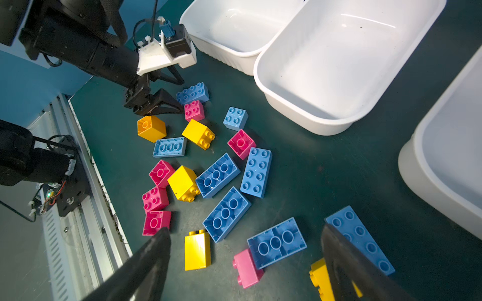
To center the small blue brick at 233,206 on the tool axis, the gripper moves 1.0 centimetres to the left and 9.8 centimetres down.
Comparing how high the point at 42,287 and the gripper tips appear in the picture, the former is lower.
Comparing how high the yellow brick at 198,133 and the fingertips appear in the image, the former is higher.
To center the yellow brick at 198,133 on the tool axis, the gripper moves 7.1 centimetres to the left and 3.3 centimetres down.
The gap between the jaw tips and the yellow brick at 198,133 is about 21.4 centimetres.
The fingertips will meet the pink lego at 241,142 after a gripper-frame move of 0.2 centimetres to the right, 3.9 centimetres down and 17.8 centimetres forward.
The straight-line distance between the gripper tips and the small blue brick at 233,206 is 14.8 centimetres.
